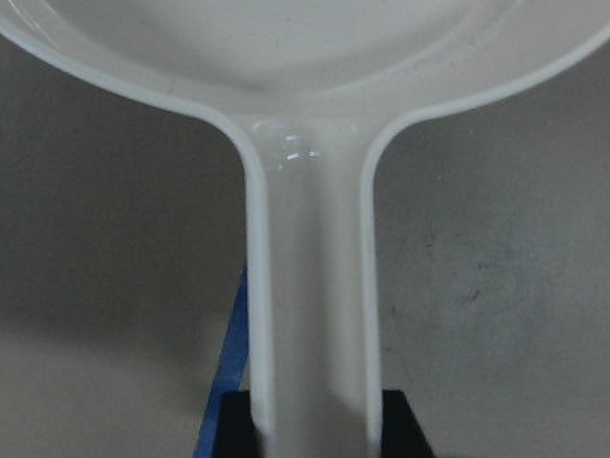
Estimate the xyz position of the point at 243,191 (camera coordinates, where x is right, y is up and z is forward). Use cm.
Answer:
(-2.2, 1.3, 22.3)

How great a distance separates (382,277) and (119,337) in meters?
0.10

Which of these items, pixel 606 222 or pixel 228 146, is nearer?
pixel 228 146

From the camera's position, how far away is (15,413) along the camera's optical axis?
8.69 inches

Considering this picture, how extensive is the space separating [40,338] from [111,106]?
0.276 feet

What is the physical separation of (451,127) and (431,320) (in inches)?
2.80

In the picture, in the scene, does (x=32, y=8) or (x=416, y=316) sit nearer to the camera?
(x=32, y=8)

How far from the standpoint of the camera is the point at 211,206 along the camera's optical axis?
0.22 m

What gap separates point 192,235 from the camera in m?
0.22

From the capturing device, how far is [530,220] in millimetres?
242

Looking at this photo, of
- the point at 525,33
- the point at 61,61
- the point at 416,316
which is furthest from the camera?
the point at 416,316

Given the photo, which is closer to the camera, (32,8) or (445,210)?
(32,8)

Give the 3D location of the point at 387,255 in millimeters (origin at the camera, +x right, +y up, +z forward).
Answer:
(30, -10, 235)

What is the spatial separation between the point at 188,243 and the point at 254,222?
7.7cm

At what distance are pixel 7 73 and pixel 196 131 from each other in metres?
0.07

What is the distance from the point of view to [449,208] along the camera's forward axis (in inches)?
9.31

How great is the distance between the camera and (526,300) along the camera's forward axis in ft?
0.81

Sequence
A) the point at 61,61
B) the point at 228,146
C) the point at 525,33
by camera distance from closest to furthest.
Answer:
the point at 61,61, the point at 525,33, the point at 228,146

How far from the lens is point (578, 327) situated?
0.828 feet

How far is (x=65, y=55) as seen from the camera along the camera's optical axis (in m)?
0.17

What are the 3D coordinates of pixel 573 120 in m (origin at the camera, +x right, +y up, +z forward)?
(0.098, 0.040, 0.239)

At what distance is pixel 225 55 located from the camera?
204 millimetres

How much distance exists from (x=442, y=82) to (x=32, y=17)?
0.12 m
